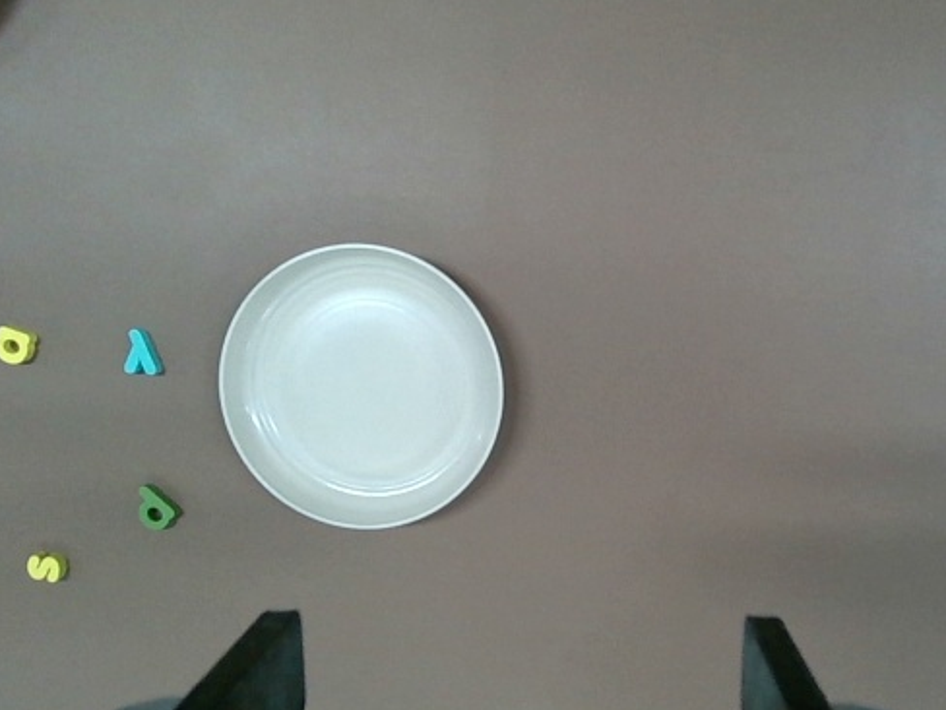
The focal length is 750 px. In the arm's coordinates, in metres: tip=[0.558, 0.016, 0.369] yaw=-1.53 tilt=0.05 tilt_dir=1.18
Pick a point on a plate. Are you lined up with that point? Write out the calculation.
Plate: at (361, 361)
Spot straight below the gripper: (582, 394)
Gap right in the picture: about -0.156 m
Gap up in the picture: about 0.025 m
Picture right, in the arm's axes = (cos(yaw), sin(yaw)) = (cos(-1.53), sin(-1.53)) = (0.041, -0.999)
Picture up, in the arm's axes = (-sin(yaw), cos(yaw)) = (0.999, 0.041)
Move = gap right * picture right + gap up * picture up = -0.156 * (0.041, -0.999) + 0.025 * (0.999, 0.041) = (0.019, 0.157) m
New position = tip + move = (0.558, 0.016) + (0.019, 0.157) = (0.577, 0.173) m
Distance to move = sqrt(0.019^2 + 0.157^2) = 0.158 m
Lined up (within 0.02 m)? 0.158 >= 0.02, so no
